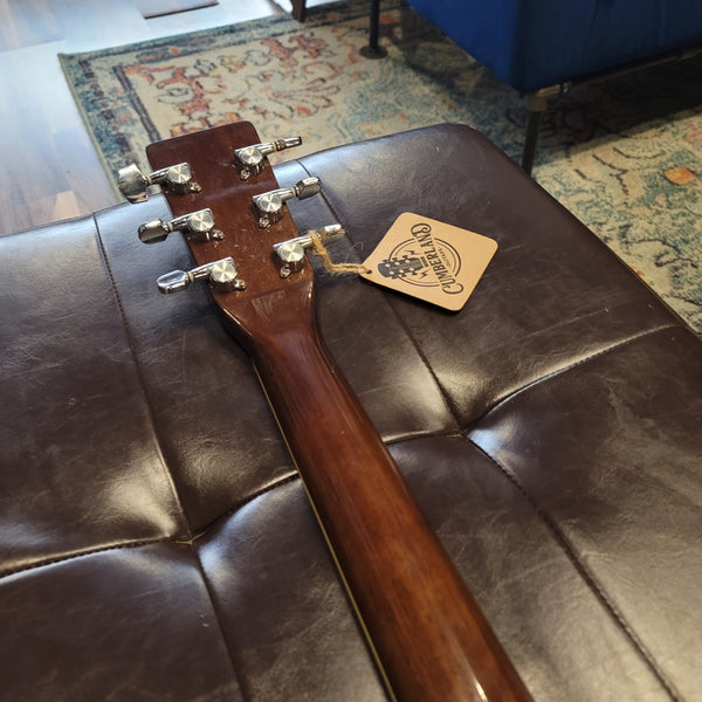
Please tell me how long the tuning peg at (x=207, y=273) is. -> That's around 2.4 in.
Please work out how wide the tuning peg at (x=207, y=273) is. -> 0.8 in wide.
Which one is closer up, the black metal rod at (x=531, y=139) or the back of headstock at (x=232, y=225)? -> It's the back of headstock.
